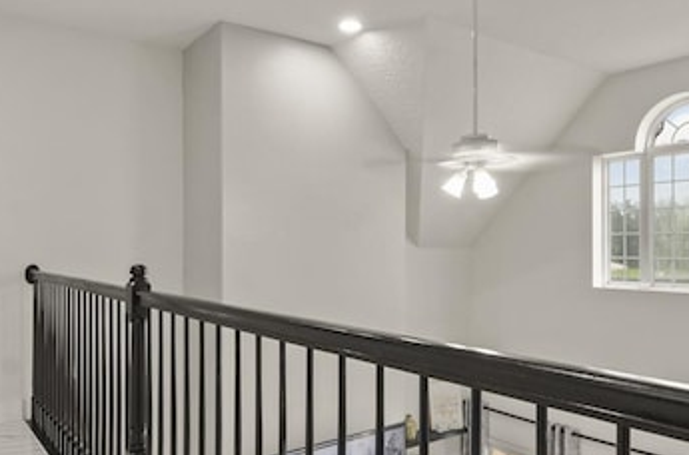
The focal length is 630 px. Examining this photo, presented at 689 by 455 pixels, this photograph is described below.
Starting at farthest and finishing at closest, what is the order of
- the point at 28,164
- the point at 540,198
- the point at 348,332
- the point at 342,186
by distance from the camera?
the point at 540,198, the point at 342,186, the point at 28,164, the point at 348,332

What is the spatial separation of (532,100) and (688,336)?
229 cm

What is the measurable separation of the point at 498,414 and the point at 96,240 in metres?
4.17

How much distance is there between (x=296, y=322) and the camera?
115 centimetres

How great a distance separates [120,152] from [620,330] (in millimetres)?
4417

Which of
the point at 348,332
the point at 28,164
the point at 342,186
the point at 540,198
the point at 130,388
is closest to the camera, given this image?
the point at 348,332

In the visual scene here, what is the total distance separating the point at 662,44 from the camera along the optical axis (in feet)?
16.4

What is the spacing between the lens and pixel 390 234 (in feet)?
18.0

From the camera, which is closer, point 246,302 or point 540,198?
point 246,302

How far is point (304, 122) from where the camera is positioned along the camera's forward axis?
491 centimetres

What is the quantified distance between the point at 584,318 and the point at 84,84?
4667 mm

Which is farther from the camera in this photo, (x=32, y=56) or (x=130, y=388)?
(x=32, y=56)

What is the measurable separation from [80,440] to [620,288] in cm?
469

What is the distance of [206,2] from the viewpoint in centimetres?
410

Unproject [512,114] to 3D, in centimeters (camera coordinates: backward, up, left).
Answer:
(-554, 95, -141)

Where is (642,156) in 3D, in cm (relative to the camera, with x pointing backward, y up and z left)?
(-568, 60, -256)

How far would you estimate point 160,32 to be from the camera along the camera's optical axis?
4551 mm

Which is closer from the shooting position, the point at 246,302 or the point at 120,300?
the point at 120,300

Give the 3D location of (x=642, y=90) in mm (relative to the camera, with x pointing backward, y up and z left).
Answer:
(-5587, 1147, -2501)

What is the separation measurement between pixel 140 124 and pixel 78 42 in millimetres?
690

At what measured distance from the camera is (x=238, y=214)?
4.47 m

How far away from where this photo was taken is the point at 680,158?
18.0 feet

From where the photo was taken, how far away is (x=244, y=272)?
4500 mm
